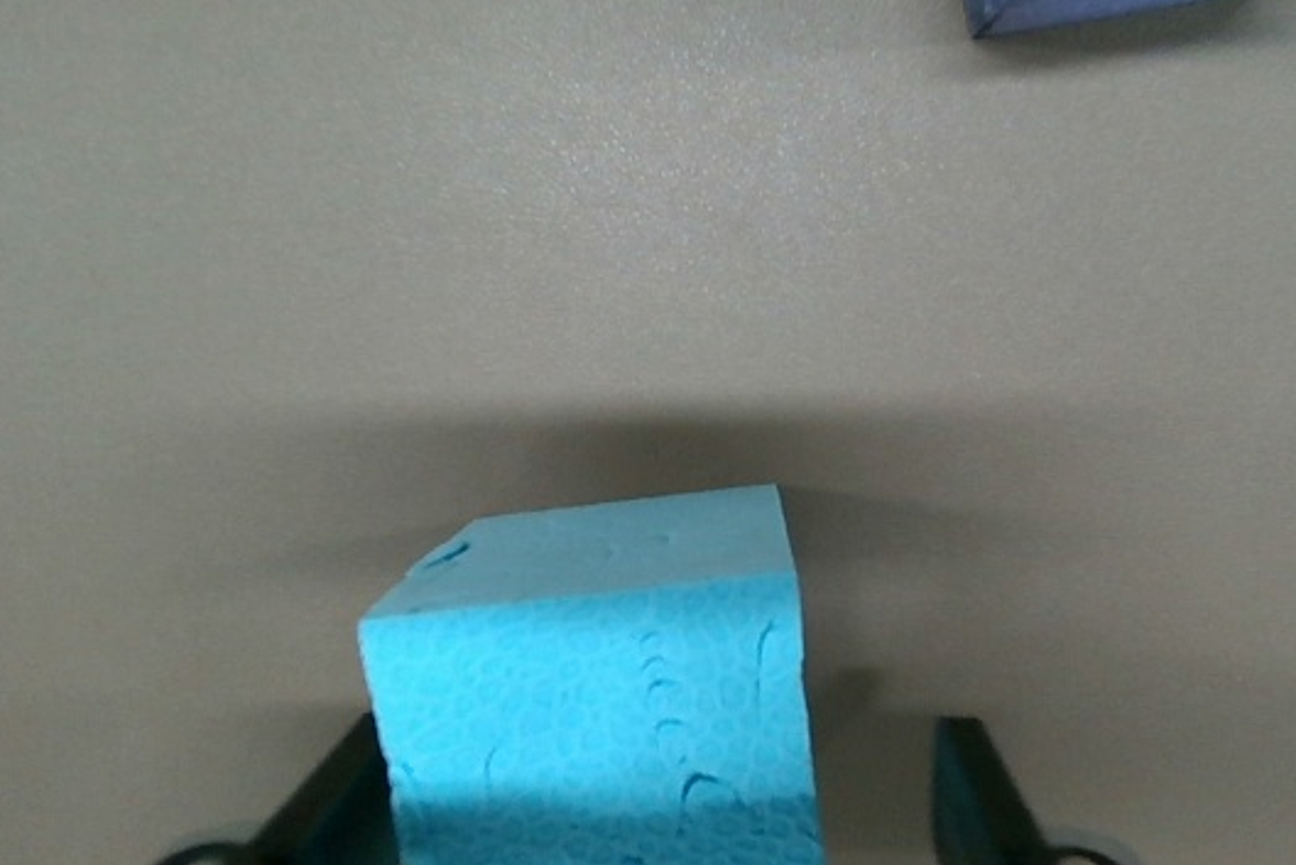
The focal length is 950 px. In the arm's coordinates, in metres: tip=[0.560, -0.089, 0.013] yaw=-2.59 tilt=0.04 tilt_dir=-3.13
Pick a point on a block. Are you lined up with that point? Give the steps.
Block: pixel (594, 743)
Going straight down, the gripper lands at: (675, 744)
Offset right in the picture ~ -0.009 m
Offset up in the picture ~ 0.018 m
Picture right, in the arm's axes = (cos(yaw), sin(yaw)) = (cos(-2.59), sin(-2.59)) = (-0.852, -0.524)
Picture up, in the arm's axes = (-sin(yaw), cos(yaw)) = (0.524, -0.852)
Move = offset right * picture right + offset up * picture up = -0.009 * (-0.852, -0.524) + 0.018 * (0.524, -0.852) = (0.017, -0.011) m
Target = tip + move = (0.560, -0.089) + (0.017, -0.011) = (0.577, -0.100) m
Distance to move = sqrt(0.017**2 + (-0.011)**2) = 0.02025 m
Lined up (within 0.02 m)? 0.02025 >= 0.02, so no
